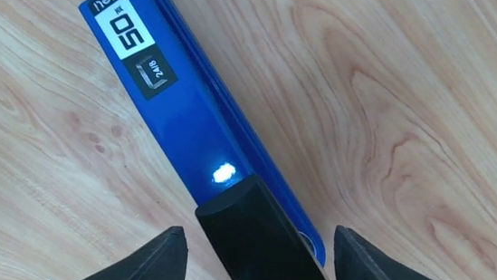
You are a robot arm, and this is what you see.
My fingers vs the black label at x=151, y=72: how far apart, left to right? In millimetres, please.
35 millimetres left

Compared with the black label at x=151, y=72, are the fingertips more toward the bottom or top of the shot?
bottom

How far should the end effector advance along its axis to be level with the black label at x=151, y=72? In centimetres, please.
2.9 centimetres

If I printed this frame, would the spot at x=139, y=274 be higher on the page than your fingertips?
no

